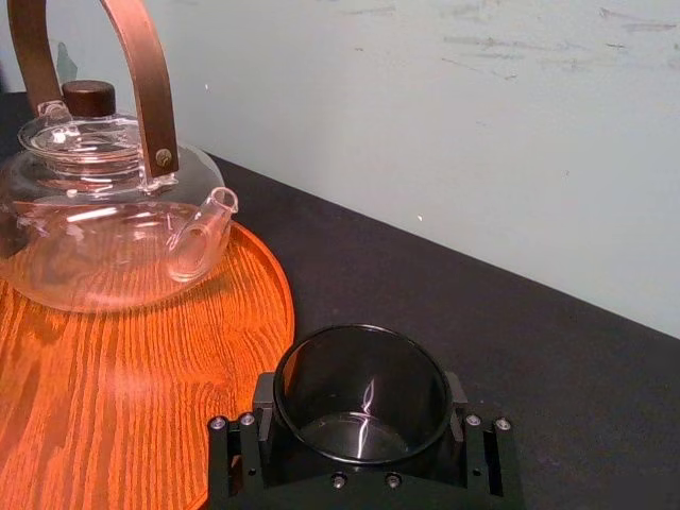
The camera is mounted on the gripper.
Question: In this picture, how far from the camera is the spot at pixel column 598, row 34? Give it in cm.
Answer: 26.3 centimetres

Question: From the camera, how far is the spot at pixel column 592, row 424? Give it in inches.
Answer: 8.9 inches

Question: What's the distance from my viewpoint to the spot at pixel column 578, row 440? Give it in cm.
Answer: 21.8 centimetres

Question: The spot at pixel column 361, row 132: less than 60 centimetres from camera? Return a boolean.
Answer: True

